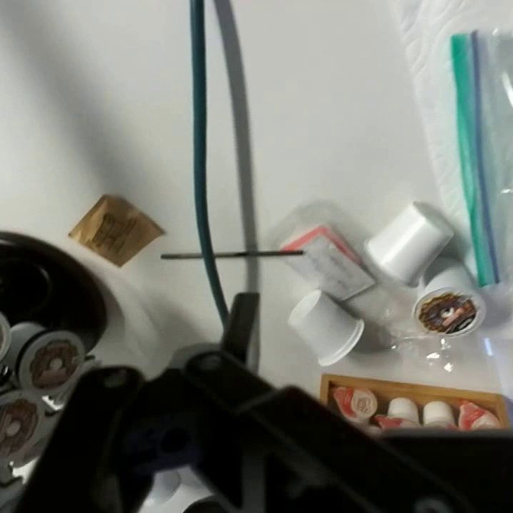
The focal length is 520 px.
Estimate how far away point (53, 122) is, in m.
0.371
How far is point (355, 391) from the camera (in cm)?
48.5
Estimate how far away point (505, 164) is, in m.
0.348
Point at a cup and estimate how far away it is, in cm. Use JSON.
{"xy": [330, 330], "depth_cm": 41.2}
